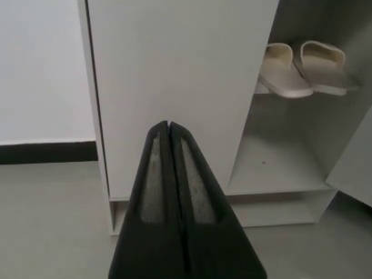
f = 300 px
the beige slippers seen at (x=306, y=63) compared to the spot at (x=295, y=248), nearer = The beige slippers seen at (x=306, y=63)
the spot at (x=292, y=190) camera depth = 701 mm
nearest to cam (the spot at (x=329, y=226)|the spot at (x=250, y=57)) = The spot at (x=250, y=57)
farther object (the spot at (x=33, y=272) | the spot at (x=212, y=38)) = The spot at (x=33, y=272)
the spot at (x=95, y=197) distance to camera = 787 mm
